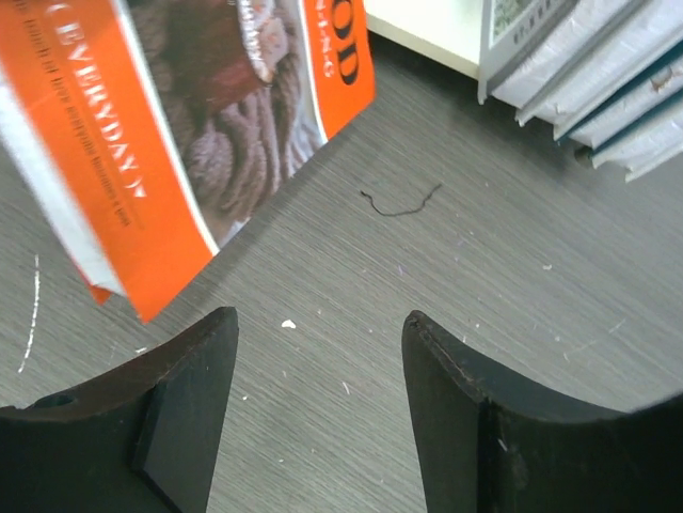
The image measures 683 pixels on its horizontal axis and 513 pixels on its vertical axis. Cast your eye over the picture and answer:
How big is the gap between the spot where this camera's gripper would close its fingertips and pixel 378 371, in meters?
0.229

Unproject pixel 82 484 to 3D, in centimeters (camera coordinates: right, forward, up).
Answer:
(-3.3, 5.6, -2.9)

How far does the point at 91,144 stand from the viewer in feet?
0.592

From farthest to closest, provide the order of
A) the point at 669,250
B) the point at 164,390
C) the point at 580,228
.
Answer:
1. the point at 669,250
2. the point at 580,228
3. the point at 164,390

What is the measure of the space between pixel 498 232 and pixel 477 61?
0.540ft

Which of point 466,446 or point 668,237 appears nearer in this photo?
point 466,446

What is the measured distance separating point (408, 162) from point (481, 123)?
0.385ft

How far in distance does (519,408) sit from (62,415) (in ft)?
0.216

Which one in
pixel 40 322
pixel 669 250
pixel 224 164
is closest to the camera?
pixel 224 164

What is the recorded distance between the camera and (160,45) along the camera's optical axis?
0.650ft

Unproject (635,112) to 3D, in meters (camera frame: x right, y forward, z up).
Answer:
(0.243, 0.387, 0.119)

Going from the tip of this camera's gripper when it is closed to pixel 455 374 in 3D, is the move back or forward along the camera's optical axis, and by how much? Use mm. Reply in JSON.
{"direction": "back", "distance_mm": 57}

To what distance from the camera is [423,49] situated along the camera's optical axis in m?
0.439

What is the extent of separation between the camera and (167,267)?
0.762ft

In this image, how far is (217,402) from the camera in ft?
0.403

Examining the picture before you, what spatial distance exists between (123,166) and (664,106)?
0.405m

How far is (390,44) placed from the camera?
0.506m

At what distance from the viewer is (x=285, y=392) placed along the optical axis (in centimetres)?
33.4

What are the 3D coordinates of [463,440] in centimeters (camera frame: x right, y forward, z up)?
(2.3, 8.6, -3.4)

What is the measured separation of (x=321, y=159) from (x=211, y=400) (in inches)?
12.90

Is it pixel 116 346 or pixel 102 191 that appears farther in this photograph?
pixel 116 346

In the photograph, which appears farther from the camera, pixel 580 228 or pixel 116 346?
pixel 580 228

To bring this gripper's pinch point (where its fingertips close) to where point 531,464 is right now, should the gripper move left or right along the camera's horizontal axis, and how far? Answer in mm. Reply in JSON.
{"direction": "right", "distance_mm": 32}

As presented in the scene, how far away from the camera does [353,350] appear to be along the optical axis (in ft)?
1.193

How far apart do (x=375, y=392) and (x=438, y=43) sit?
1.052ft

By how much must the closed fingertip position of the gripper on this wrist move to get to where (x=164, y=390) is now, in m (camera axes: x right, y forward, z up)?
(-0.025, -0.066, -0.005)

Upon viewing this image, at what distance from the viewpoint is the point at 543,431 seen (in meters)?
0.055
